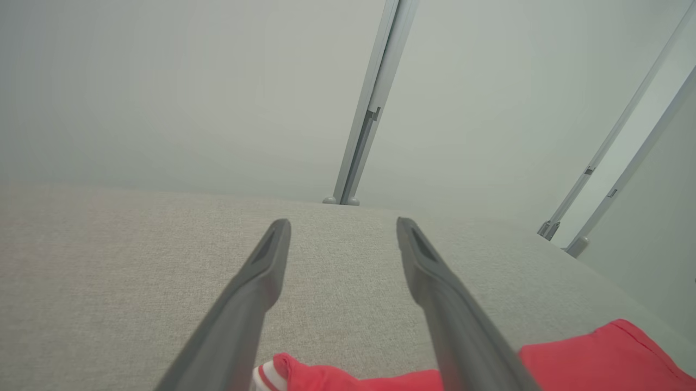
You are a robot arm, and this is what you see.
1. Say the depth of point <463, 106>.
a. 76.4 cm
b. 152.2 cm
a
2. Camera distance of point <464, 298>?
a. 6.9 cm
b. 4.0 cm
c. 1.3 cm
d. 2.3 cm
a
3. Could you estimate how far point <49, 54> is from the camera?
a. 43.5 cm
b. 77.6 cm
a
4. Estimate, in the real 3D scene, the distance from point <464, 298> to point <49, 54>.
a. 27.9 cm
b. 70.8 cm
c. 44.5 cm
b
